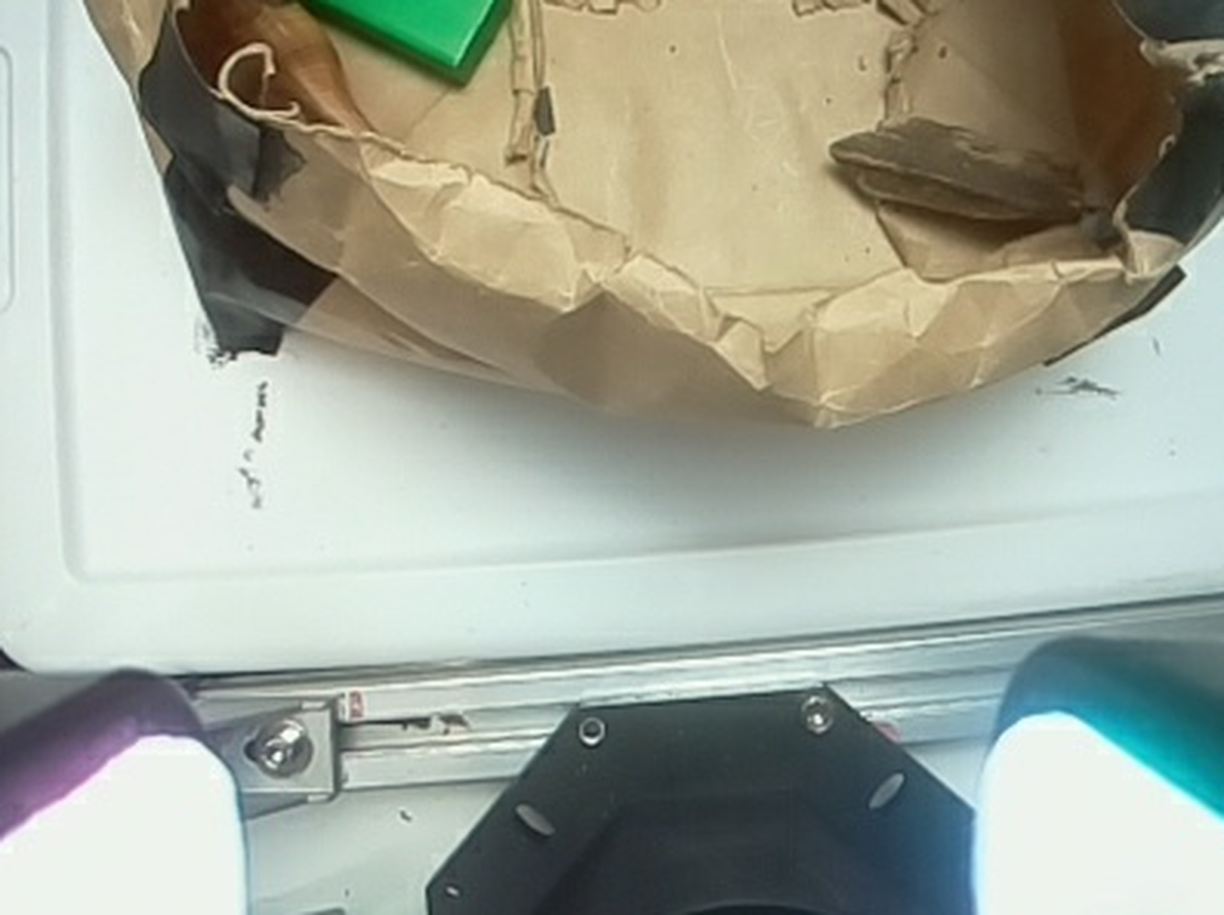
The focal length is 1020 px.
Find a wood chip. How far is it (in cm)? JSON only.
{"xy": [963, 177], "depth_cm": 27.6}
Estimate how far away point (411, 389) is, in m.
0.30
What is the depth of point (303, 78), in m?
0.28
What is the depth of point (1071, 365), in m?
0.29
